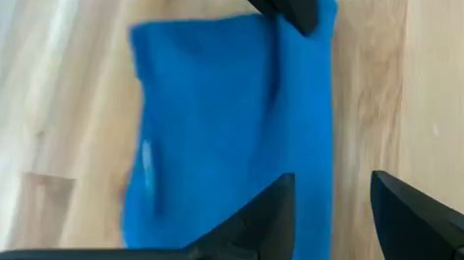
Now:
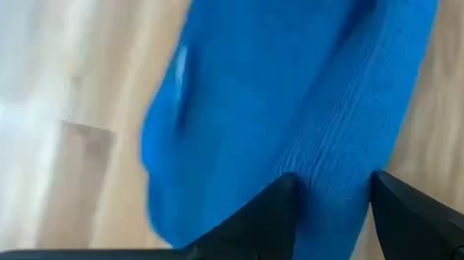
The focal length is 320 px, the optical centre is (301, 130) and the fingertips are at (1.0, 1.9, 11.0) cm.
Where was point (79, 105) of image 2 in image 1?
[41, 158]
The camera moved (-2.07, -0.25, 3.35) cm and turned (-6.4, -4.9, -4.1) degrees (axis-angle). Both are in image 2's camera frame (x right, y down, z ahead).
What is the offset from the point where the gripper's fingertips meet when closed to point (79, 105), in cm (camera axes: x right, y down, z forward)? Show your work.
Match in image 1: (41, 158)
Lens distortion: small
With the camera's turn undone = (41, 158) rotated by (6.4, 4.9, 4.1) degrees = (84, 105)
Disparity in x = 84 - 79 = 5 px, too small to triangulate
Estimated depth ≈ 17.1 cm
Right of the camera ≈ -12.1 cm
Down from the camera ≈ -1.4 cm
From the fingertips = (right, down, depth) - fingertips = (-12.1, -1.4, 17.1) - (1.0, 1.9, 11.0) = (-13.1, -3.3, 6.1) cm
Between the fingers? no
